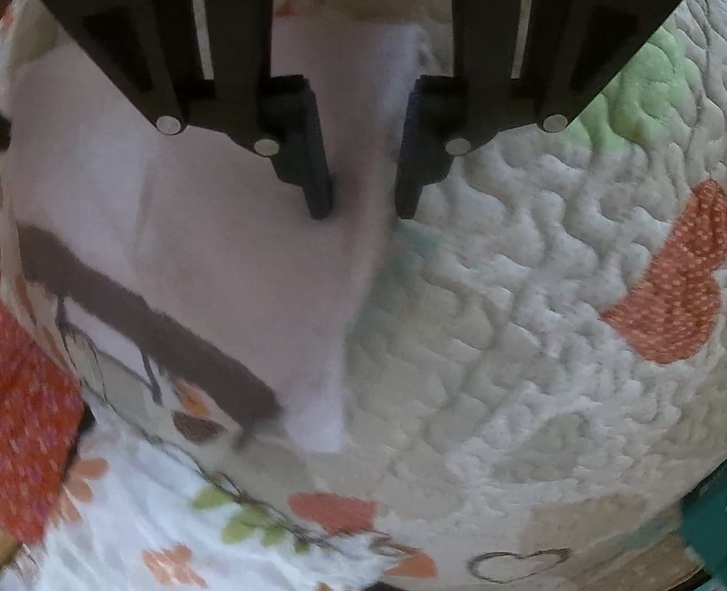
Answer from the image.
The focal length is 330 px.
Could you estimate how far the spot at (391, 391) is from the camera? ~0.174 metres.
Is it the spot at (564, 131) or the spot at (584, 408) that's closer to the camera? The spot at (564, 131).
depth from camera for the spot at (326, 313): ~0.144 metres.
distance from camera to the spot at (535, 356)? ~0.133 metres.
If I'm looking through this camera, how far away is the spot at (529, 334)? ~0.131 metres.
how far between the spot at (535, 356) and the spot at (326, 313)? ~0.098 metres.
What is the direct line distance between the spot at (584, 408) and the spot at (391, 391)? ~0.110 metres.
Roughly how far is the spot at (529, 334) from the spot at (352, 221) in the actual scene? ~0.091 metres.
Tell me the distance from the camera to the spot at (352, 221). ~0.124 metres.
